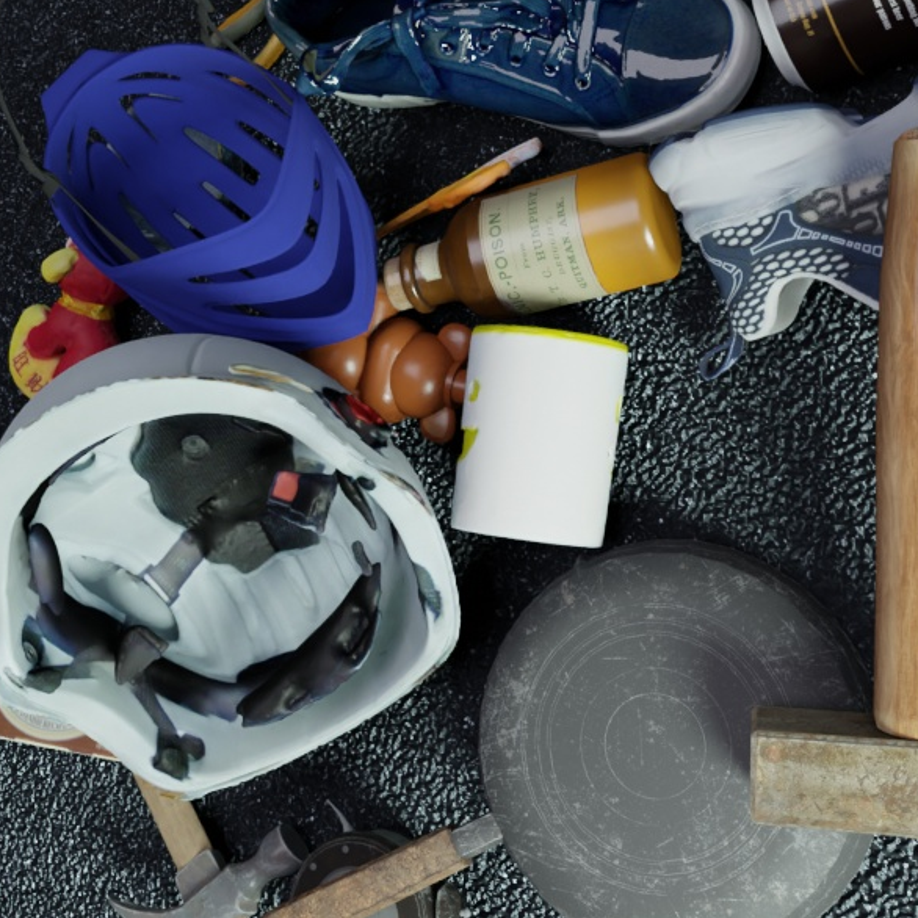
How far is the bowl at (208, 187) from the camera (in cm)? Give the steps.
Edges: (127, 98), (239, 215)
Physical span ≈ 10.5 cm
Span in pixels = √((239 - 127)² + (215 - 98)²) = 162 px
Focal length ≈ 1440 px
Distance = focal length × physical span / span in pixels = 1440 × 10.5 / 162 = 93.3 cm
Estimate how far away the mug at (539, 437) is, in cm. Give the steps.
Edges: (552, 329), (526, 542)
Physical span ≈ 11.2 cm
Span in pixels = √((552 - 526)² + (542 - 329)²) = 215 px
Distance = focal length × physical span / span in pixels = 1440 × 11.2 / 215 = 75.0 cm
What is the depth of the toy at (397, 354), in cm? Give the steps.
Edges: (304, 354), (459, 425)
Physical span ≈ 9.8 cm
Span in pixels = √((459 - 304)² + (425 - 354)²) = 170 px
Distance = focal length × physical span / span in pixels = 1440 × 9.8 / 170 = 83.0 cm
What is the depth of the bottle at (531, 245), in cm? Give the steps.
Edges: (381, 284), (675, 211)
Physical span ≈ 16.1 cm
Span in pixels = √((675 - 381)² + (284 - 211)²) = 303 px
Distance = focal length × physical span / span in pixels = 1440 × 16.1 / 303 = 76.5 cm
